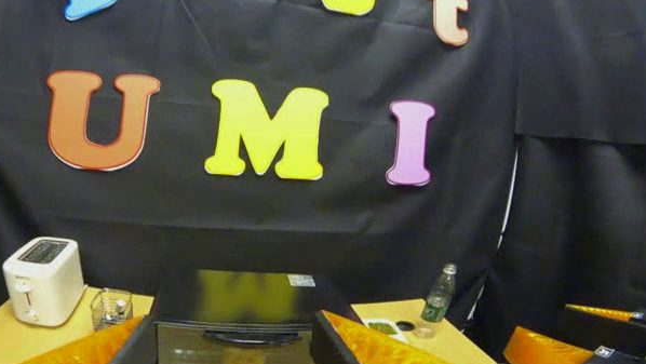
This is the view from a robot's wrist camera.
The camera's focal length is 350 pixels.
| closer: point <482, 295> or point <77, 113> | point <77, 113> |
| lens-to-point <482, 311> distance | 44.4 inches |
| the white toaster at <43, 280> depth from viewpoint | 18.0 inches |
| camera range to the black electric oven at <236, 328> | 16.8 inches |
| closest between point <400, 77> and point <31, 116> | point <31, 116> |
